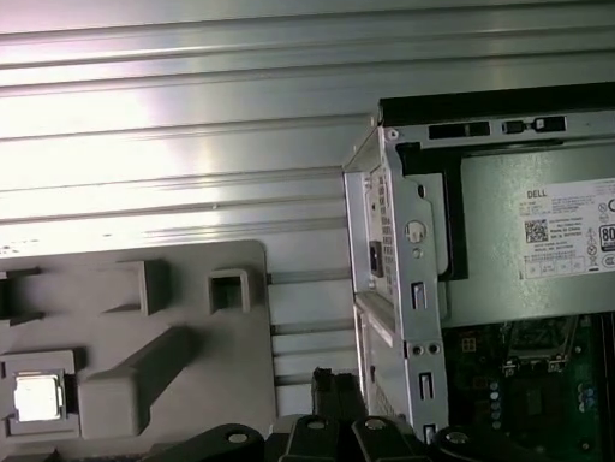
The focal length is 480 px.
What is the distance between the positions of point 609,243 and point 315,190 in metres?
0.208

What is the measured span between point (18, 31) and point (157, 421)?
12.50 inches

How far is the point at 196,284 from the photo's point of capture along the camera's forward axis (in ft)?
1.188

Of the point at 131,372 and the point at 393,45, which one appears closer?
the point at 131,372

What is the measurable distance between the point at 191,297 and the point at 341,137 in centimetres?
16.8

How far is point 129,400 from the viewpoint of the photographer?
0.221m

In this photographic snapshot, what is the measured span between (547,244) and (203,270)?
0.241 m

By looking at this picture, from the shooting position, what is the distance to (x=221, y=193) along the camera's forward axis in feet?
1.212

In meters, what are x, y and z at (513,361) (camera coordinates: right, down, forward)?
(0.155, 0.098, 0.351)

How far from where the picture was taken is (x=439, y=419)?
196mm

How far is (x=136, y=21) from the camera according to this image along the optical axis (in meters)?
0.370

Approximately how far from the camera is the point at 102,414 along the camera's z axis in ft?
0.724

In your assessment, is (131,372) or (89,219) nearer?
(131,372)

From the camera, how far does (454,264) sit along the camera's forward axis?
201 mm

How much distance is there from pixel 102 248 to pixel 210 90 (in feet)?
0.483

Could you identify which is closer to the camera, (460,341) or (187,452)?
(187,452)

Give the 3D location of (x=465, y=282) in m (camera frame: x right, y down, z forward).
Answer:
(0.071, 0.023, 0.212)

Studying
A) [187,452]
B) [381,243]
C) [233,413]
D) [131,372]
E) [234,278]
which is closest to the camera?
[187,452]

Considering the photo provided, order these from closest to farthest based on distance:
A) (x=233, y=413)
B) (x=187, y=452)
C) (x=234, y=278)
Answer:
(x=187, y=452)
(x=234, y=278)
(x=233, y=413)

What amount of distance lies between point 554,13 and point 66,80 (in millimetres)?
385

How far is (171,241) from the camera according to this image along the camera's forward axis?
1.209 ft

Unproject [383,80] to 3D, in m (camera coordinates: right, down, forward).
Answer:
(0.059, -0.117, 0.371)

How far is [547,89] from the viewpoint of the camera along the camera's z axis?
0.203m
